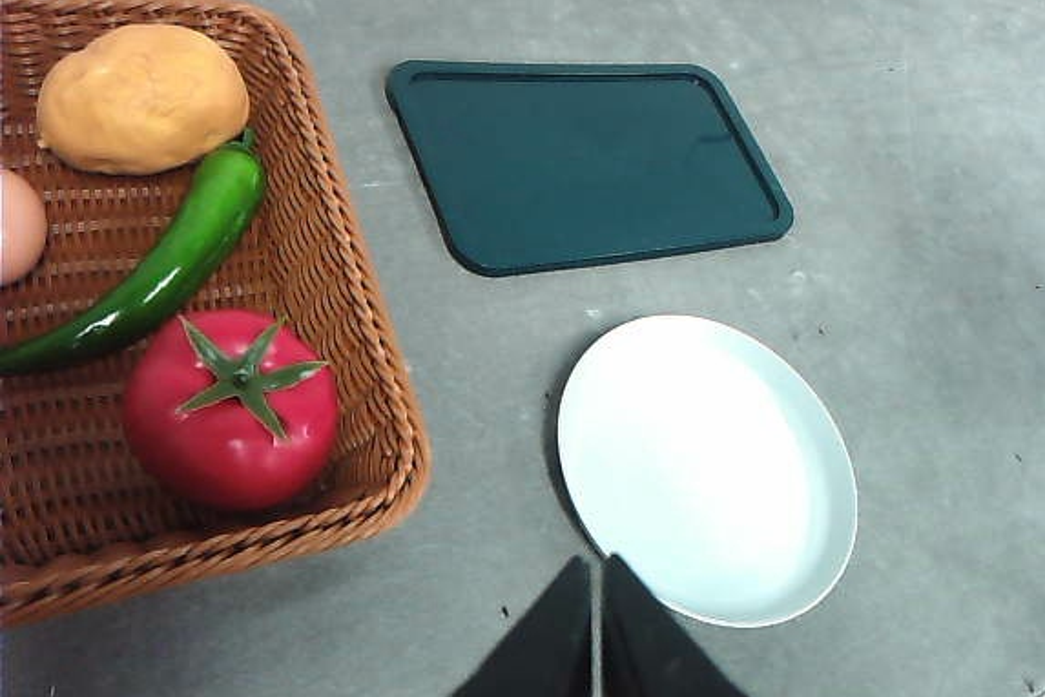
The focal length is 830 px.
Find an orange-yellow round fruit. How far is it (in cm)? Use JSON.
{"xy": [143, 99], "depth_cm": 37.6}
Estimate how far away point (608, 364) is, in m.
0.479
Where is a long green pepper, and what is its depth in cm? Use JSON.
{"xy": [165, 270], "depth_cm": 37.3}
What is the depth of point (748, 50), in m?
0.713
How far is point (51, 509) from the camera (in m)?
0.338
